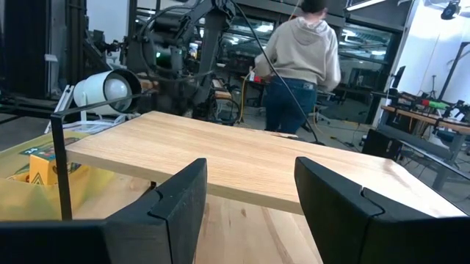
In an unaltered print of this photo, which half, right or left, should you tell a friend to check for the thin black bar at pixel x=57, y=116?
Left.

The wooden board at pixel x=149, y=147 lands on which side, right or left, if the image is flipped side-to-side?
Right.

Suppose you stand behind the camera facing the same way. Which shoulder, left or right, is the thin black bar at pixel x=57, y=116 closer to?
Left.

